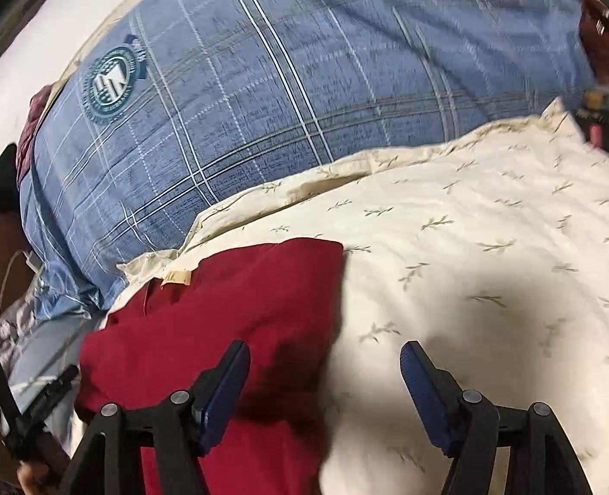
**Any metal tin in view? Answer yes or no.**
No.

